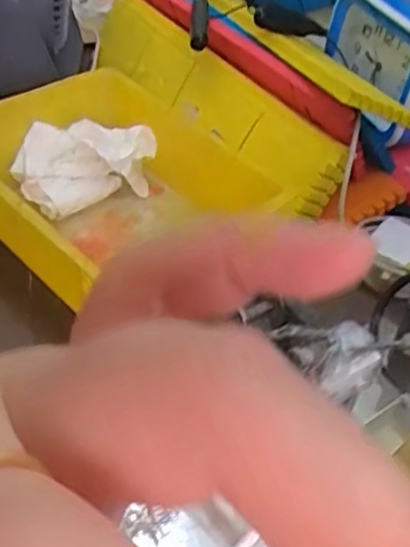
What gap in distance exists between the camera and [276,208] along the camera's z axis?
0.493 metres

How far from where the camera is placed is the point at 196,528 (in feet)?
1.195

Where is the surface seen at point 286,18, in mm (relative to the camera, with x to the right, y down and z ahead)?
(70, -216, 603)

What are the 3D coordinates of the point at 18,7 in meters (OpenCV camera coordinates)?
(-0.175, -0.246, 0.659)

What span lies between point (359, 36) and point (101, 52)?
0.274m

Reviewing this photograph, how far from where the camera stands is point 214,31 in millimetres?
623

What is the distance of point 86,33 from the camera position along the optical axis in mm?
806

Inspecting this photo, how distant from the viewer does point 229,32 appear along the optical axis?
2.024 ft

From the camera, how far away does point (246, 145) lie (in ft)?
1.950

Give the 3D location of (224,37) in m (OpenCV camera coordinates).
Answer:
(0.017, -0.206, 0.619)

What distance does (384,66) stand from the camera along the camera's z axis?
0.643 meters

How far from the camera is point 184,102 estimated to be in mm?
672

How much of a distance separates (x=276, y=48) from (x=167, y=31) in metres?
0.125

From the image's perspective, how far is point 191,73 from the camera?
2.155 ft

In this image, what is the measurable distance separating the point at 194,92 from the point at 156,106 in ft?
0.132
